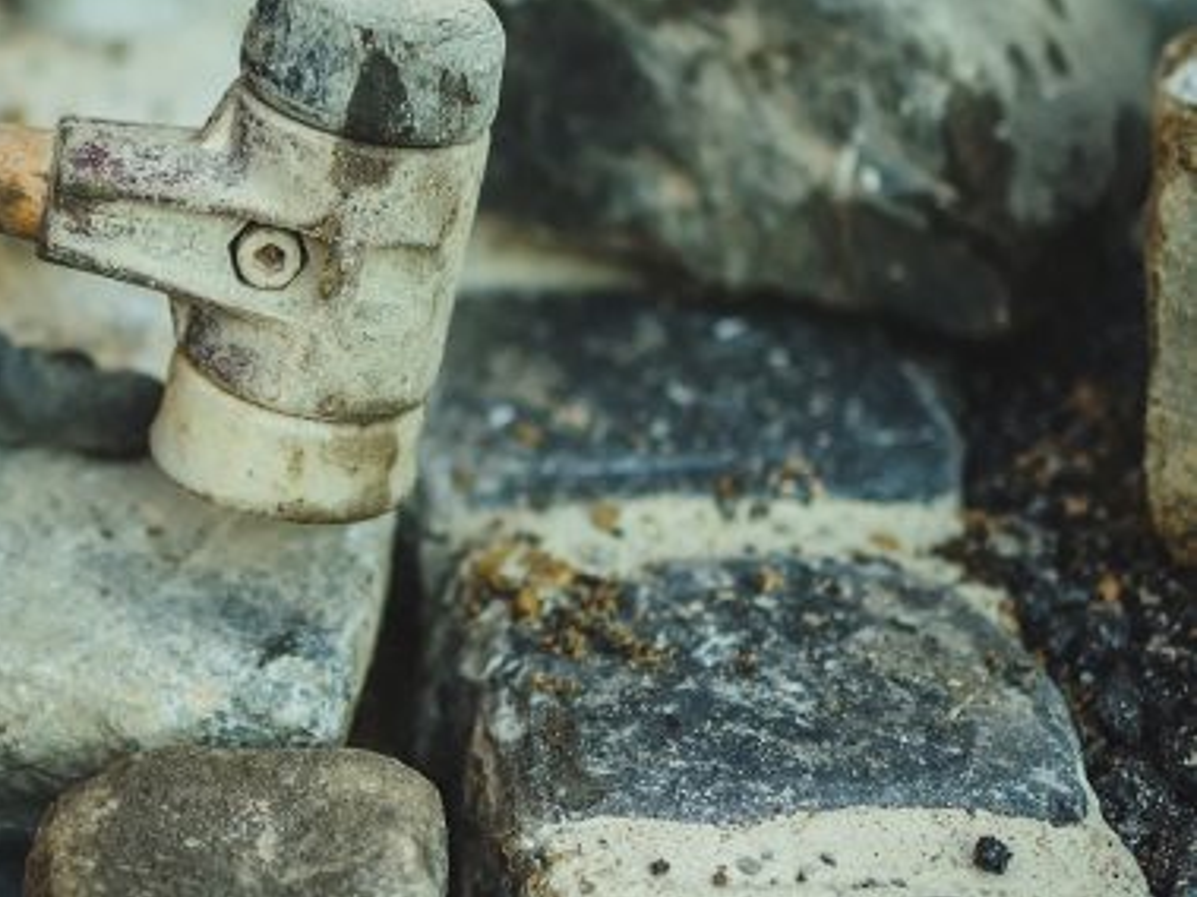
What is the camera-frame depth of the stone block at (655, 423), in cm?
115.7
